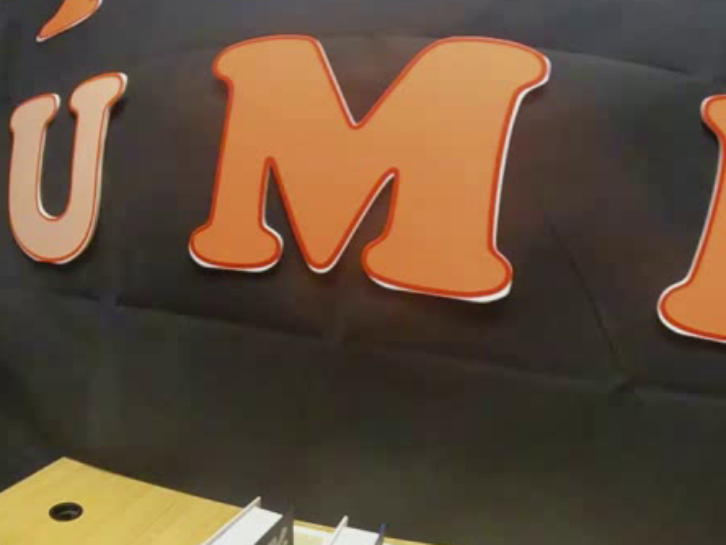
depth of pixel (84, 142) relative to pixel (522, 456), how much more
In m, please.
Answer:
~0.099 m
What distance is there between pixel (142, 77) and pixel (105, 116)? In m, please.
Answer:
~0.077 m
Could you figure out which of pixel (142, 77) and pixel (619, 242) is farther away?
Answer:
Pixel (142, 77)
What is the distance between the camera and pixel (105, 116)? In m, please.
Answer:
~0.627 m
